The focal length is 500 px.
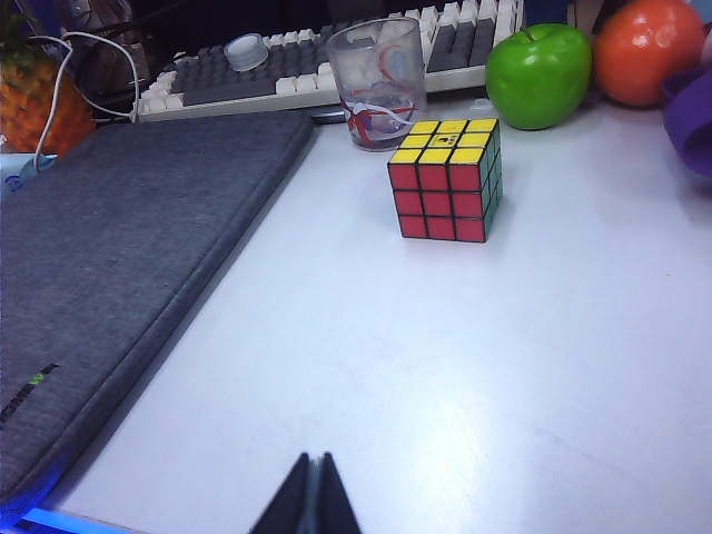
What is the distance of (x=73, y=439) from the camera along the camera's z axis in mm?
254

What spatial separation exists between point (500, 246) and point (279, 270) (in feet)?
0.49

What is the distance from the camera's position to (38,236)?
1.394 ft

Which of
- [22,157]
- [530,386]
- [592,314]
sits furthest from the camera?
[22,157]

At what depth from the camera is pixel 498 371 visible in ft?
0.81

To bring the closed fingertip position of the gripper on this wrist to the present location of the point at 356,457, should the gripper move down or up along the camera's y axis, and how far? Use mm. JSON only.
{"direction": "down", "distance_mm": 49}

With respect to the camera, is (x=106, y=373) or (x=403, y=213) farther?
(x=403, y=213)

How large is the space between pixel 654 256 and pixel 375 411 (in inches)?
6.98

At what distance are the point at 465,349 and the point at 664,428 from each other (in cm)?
9.1

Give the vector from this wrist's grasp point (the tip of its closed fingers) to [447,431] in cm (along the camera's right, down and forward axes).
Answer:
(4.7, 3.7, 13.2)

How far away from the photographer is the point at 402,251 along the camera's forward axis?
1.106 feet

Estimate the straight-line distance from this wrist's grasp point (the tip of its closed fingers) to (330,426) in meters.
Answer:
0.15

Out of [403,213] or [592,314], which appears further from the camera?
[403,213]

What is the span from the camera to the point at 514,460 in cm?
21.1

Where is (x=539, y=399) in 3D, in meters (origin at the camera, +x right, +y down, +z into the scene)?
(0.080, 0.061, 0.230)

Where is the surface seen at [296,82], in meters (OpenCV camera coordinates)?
(-0.069, -0.190, 0.528)

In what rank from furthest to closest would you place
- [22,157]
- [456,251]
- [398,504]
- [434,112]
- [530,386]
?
[22,157], [434,112], [456,251], [530,386], [398,504]

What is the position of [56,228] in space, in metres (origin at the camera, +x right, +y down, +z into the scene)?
(-0.258, -0.031, 0.429)

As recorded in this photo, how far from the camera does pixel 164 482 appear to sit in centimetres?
24.0

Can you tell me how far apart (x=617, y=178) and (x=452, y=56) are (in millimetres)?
208

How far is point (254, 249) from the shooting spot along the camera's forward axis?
0.38 m

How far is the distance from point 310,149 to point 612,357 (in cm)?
34.1

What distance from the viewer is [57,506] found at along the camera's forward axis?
9.49 inches

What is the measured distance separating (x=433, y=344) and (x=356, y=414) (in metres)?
0.06

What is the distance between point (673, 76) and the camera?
1.192 ft

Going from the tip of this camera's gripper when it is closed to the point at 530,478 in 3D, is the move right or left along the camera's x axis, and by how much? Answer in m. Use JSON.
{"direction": "right", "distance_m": 0.076}

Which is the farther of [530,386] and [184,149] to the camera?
[184,149]
